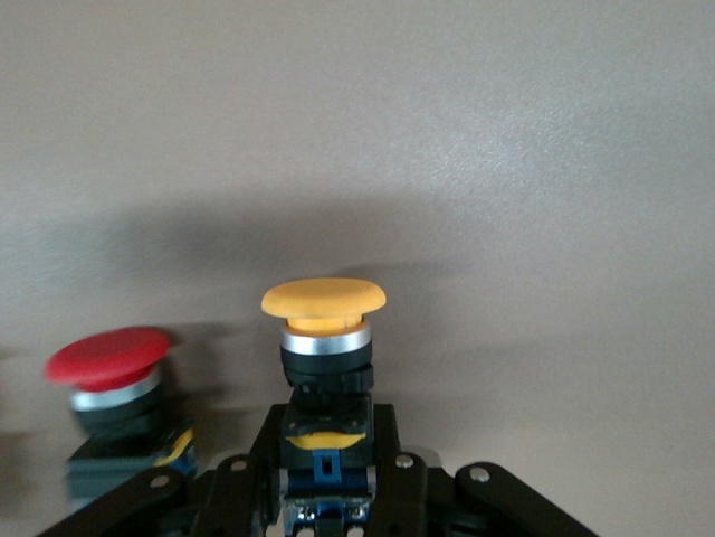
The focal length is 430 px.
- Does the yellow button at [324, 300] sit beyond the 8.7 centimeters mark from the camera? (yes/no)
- yes
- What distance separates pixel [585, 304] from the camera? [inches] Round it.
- 7 inches or so.
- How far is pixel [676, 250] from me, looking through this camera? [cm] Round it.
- It's roughly 16 centimeters from the lens.
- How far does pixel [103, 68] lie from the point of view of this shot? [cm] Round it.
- It's roughly 16 centimeters from the lens.
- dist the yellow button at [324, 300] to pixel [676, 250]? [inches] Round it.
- I get 5 inches.
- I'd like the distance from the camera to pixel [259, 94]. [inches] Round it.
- Pixel [259, 94] sits about 6 inches away.
